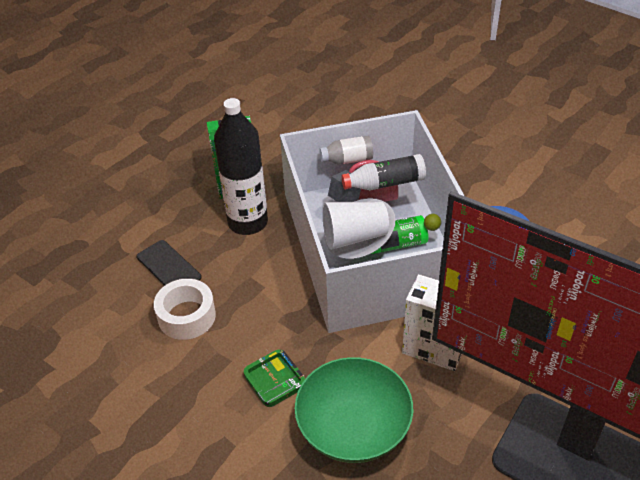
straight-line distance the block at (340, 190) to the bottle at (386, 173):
0.1 metres
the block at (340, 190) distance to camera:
1.6 metres
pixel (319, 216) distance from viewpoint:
1.7 metres
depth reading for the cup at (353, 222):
1.5 metres
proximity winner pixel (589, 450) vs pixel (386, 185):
Pixel (589, 450)
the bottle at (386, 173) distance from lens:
1.6 metres
